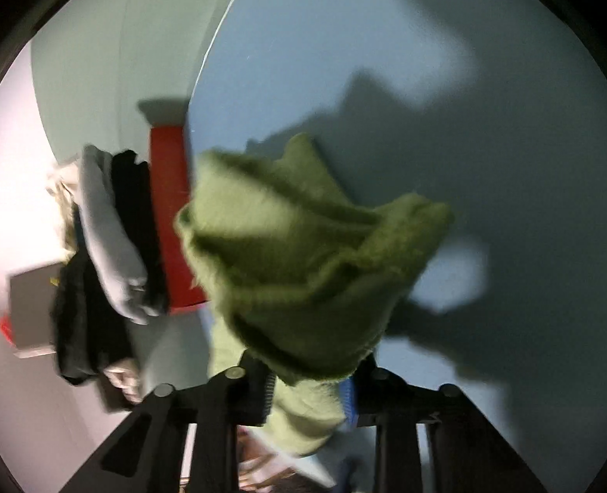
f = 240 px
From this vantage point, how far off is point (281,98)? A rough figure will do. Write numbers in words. Twelve centimetres.
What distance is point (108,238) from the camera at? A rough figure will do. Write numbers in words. Twenty-three centimetres.
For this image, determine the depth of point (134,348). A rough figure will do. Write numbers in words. Thirty-seven centimetres.
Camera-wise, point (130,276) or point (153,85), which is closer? Point (130,276).
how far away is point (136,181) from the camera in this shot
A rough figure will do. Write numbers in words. Twenty-eight centimetres.
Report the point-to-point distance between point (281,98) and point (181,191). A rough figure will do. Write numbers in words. Twenty-six centimetres.
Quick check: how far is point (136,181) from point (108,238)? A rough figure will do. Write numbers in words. Ten centimetres.
